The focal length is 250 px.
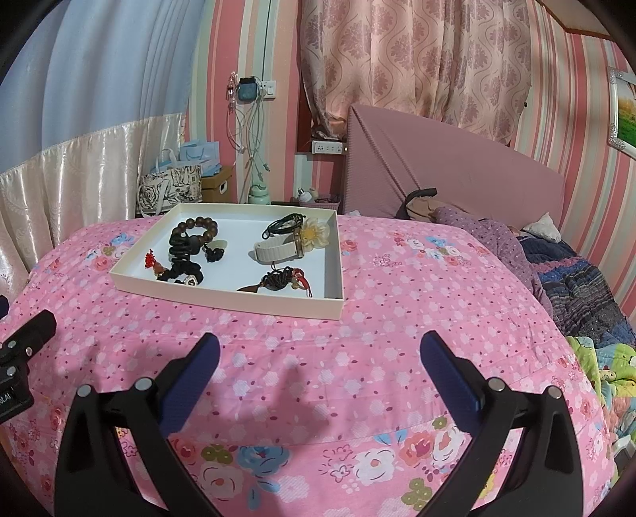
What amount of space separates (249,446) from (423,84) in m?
1.402

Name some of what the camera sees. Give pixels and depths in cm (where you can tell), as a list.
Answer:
- watch [278, 248]: 33.8 cm
- shallow white tray [223, 296]: 26.3 cm
- wooden bead bracelet [194, 228]

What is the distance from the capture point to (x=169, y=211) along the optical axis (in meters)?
0.414

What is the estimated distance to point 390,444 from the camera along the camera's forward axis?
15.8 cm

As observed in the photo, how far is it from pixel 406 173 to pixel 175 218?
39.81 inches

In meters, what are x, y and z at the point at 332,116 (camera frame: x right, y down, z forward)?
(0.072, -0.699, 1.036)

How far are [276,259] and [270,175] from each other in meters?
0.913

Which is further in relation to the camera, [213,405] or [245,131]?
[245,131]

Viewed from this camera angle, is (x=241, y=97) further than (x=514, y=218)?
No

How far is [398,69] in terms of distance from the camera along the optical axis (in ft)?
2.784

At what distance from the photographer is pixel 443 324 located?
27.3 centimetres

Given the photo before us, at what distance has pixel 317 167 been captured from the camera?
114.8 centimetres

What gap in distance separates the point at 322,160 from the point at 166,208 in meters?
0.751

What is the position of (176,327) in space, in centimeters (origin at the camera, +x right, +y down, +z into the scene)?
(-16.4, 7.7, 24.4)

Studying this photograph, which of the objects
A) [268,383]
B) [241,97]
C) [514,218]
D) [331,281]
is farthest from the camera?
[514,218]

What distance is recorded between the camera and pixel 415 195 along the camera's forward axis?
1095 mm

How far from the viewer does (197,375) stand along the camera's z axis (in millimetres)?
81

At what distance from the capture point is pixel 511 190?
117.2 cm
